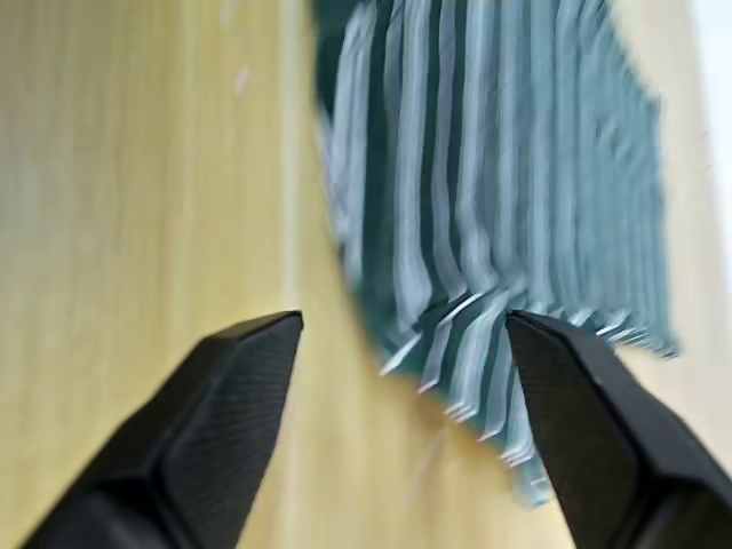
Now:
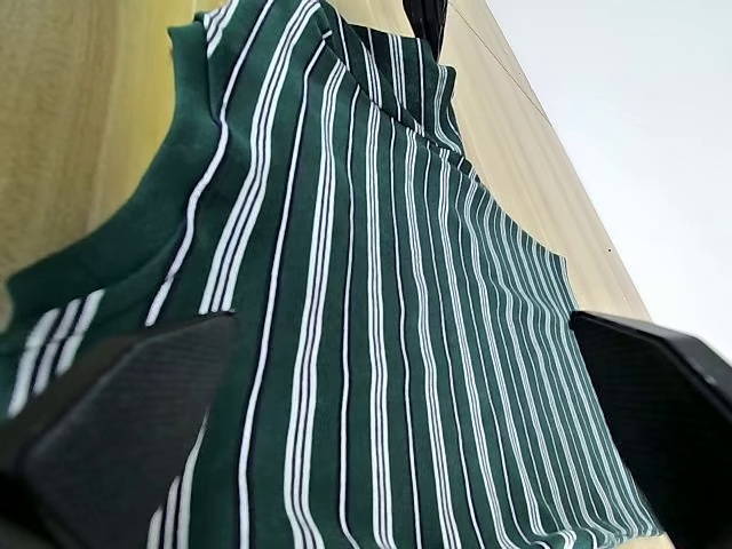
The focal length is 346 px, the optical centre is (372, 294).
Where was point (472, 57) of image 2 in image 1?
out of view
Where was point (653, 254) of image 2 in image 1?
out of view
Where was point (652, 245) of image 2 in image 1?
out of view
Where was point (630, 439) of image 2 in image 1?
on the gripper
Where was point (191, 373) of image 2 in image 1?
on the gripper
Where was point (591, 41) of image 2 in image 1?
out of view
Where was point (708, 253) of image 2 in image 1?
out of view
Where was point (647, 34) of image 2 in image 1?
out of view
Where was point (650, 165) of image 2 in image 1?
out of view
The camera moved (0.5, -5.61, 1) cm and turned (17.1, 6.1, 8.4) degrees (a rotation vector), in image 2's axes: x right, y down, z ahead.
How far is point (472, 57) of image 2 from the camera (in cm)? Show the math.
In image 1: out of view, so can't triangulate
Depth by eye ~ 54.4 cm
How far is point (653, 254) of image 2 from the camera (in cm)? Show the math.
In image 1: out of view, so can't triangulate
Depth by eye ~ 61.6 cm
